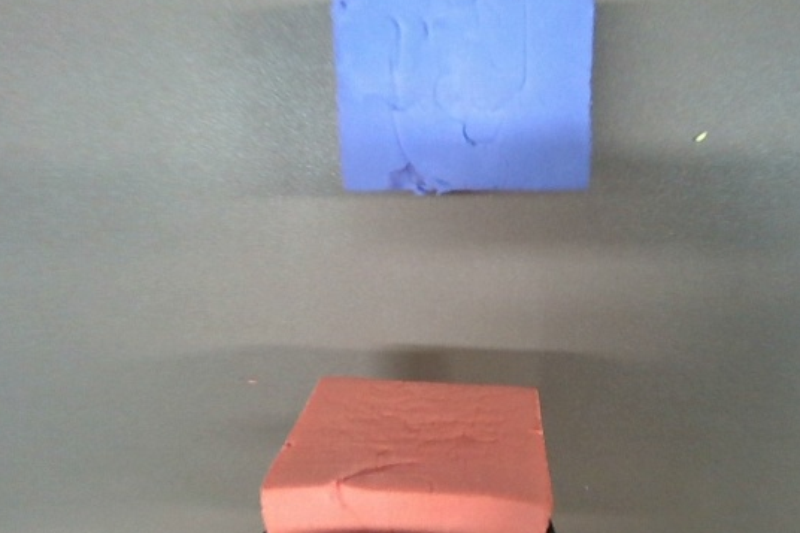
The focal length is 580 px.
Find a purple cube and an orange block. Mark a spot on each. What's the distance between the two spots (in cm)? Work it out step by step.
Purple cube: at (463, 69), depth: about 13.7 cm
Orange block: at (408, 521), depth: about 12.5 cm
Offset across the image: about 10.4 cm
Depth offset = 13.7 - 12.5 = 1.2 cm
Total distance = sqrt(offset across the image^2 + depth offset^2) = sqrt(10.4^2 + 1.2^2) = 10.5 cm
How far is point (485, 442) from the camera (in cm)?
14.6
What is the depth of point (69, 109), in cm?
19.6
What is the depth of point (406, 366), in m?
0.220
